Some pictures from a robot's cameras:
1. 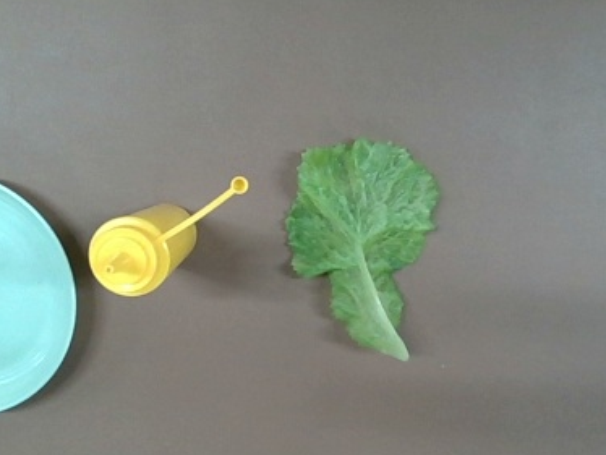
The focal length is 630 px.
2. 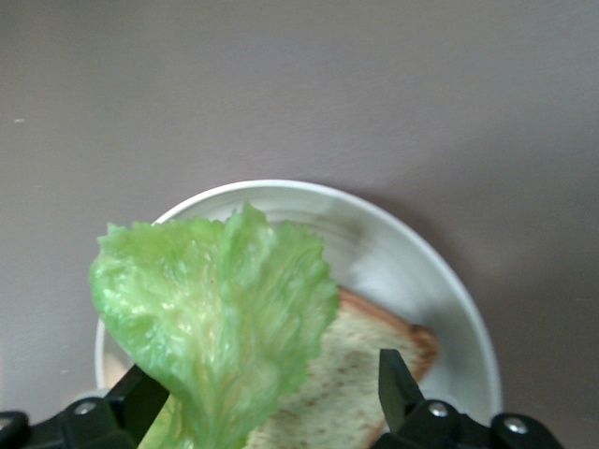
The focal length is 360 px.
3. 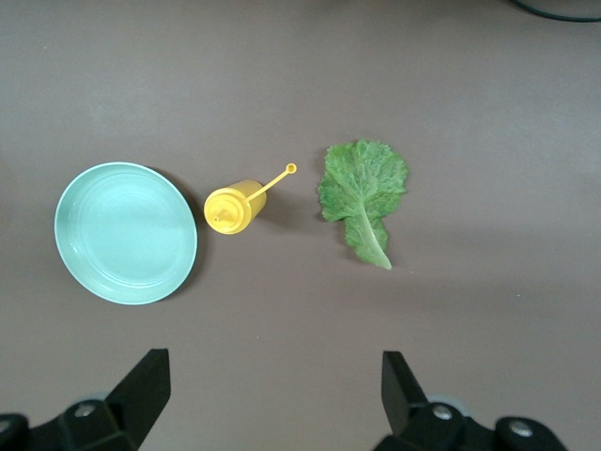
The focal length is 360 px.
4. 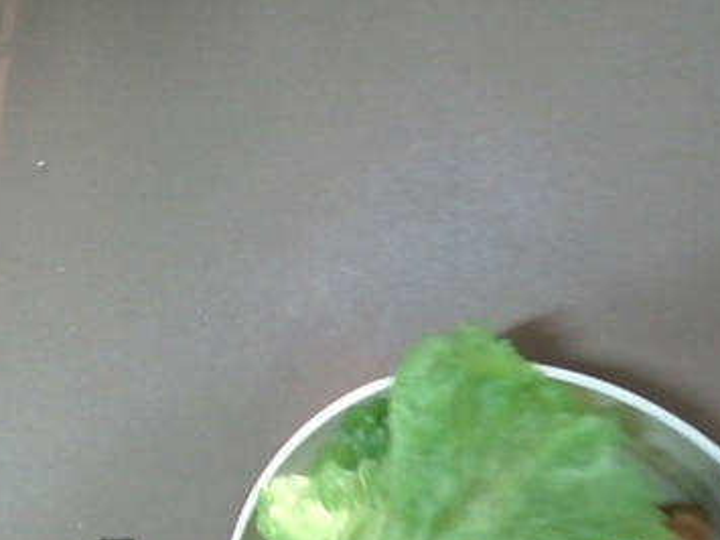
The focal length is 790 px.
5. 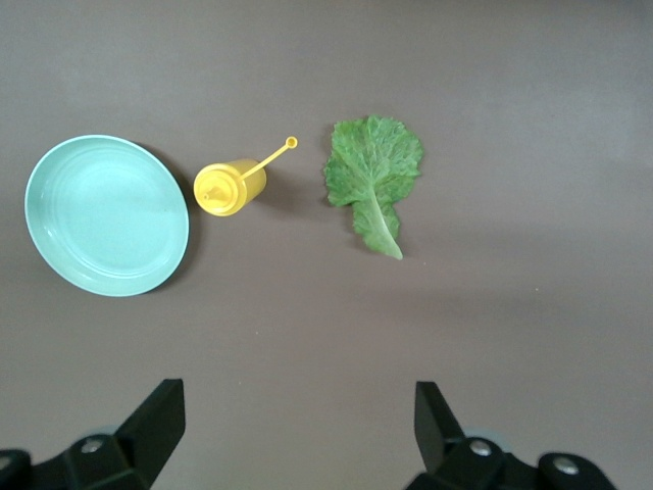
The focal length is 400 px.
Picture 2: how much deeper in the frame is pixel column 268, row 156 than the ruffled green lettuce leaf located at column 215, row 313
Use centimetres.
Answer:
Approximately 7.6 cm.
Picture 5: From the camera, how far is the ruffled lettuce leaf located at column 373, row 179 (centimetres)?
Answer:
Approximately 46.4 cm.
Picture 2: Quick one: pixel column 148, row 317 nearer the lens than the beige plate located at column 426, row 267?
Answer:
Yes.
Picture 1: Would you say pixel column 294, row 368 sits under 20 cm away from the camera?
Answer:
No.
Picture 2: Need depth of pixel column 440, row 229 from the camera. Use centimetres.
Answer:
Approximately 17.4 cm.
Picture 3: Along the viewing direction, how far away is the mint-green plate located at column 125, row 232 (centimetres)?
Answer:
Approximately 50.8 cm.
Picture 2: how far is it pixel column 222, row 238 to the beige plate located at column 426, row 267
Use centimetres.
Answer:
Approximately 9.7 cm.
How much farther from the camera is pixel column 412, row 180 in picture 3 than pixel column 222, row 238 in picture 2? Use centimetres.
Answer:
36.1 cm.
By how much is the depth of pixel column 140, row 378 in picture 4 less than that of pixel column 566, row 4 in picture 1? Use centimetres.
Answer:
17.0 cm.
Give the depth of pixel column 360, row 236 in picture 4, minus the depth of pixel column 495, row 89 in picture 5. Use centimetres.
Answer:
-17.7 cm.
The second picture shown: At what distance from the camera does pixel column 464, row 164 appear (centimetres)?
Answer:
Approximately 17.1 cm.
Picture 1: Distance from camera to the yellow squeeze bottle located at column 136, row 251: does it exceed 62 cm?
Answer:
No.
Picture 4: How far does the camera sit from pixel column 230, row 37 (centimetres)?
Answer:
Approximately 30.2 cm.
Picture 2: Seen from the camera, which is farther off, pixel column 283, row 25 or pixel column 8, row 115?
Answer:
Pixel column 8, row 115.
